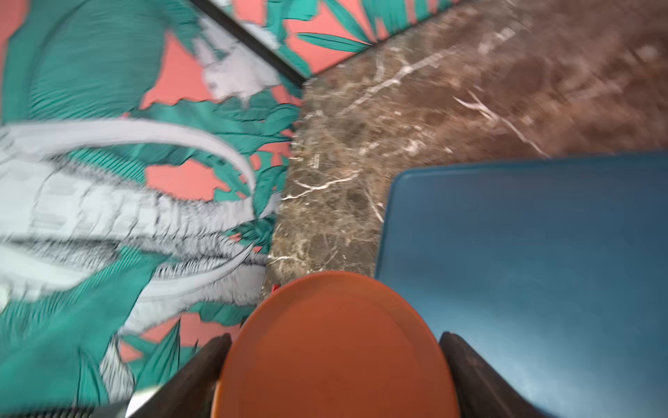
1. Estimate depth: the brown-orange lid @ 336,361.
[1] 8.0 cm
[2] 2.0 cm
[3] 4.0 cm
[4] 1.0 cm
1
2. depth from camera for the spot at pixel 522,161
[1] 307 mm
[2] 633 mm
1
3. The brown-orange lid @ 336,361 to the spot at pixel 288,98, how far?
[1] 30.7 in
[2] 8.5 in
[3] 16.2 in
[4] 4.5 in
1
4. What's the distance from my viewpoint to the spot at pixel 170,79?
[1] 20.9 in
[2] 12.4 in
1
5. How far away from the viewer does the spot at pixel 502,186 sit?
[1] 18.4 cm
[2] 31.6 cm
2
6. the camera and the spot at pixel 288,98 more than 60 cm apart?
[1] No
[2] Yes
2
